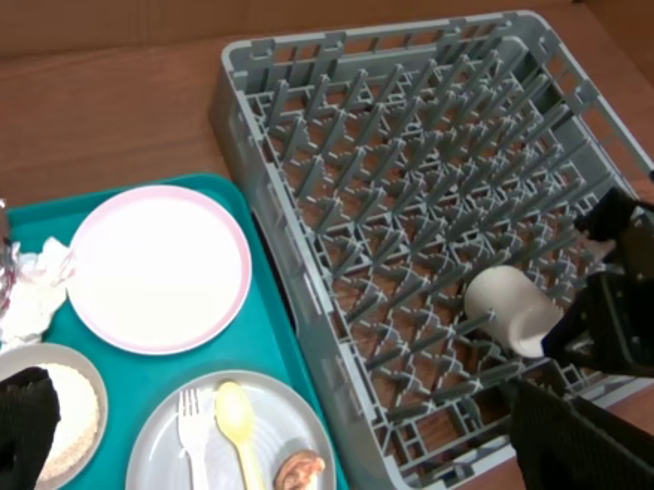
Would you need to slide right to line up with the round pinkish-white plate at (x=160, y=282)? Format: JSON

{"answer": false}

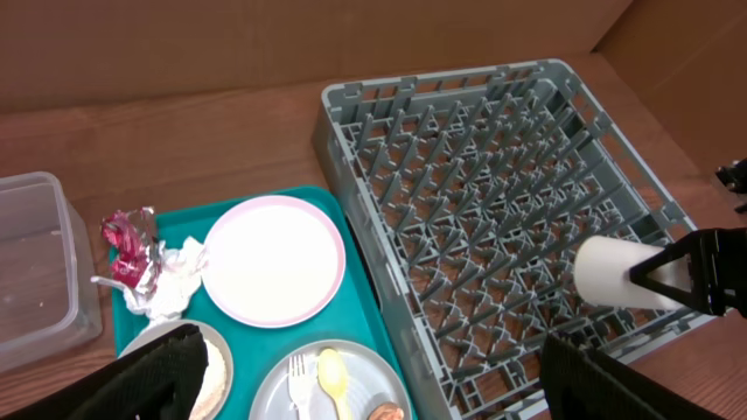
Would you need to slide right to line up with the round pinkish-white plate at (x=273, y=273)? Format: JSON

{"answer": false}

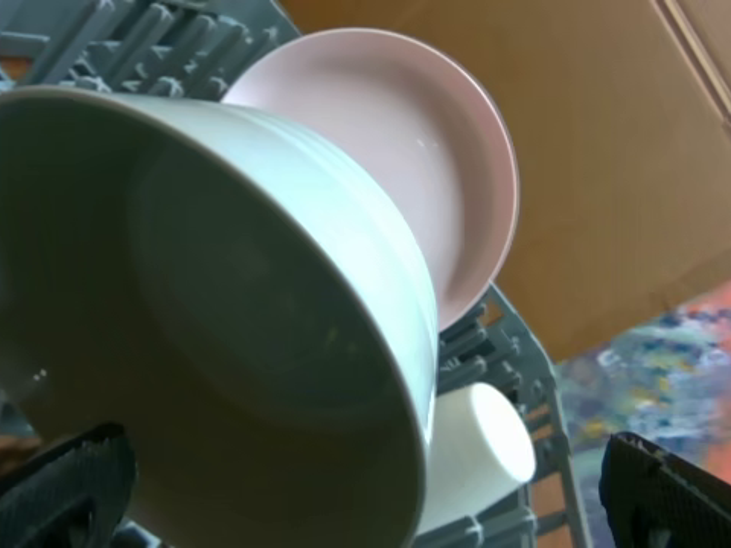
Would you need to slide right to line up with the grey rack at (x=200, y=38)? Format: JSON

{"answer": false}

